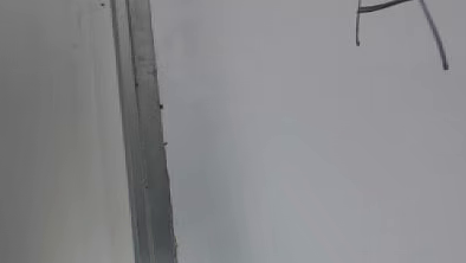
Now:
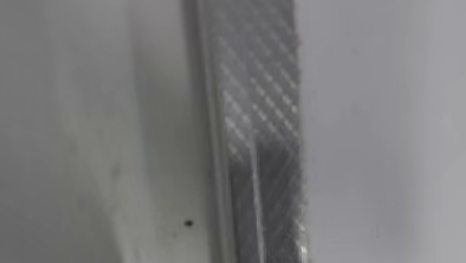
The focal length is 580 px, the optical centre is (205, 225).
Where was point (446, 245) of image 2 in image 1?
[225, 16]
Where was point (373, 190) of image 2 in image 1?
out of view
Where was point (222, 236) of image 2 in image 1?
[115, 1]
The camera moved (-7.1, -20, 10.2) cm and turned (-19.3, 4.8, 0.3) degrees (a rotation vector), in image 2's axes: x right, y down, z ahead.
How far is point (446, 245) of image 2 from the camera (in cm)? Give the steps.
Match in image 1: (225, 16)
Lens distortion: small
Without the rotation = (225, 16) rotated by (19.3, -4.8, -0.3) degrees = (173, -247)
Shift in y = -247 − 245 = -492 px
Pixels from centre = -247 − 225 = -472 px
Depth = (focal length × move down − pixels from centre × move ahead) / shift = (580 × (-20) − (-472) × 10.2) / (-492) = (-11600 − (-4814.4)) / (-492) = -6785.6 / (-492) = 13.8 cm
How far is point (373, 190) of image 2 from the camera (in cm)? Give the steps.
Match in image 1: out of view, so can't triangulate
Depth by eye ≈ 13.2 cm
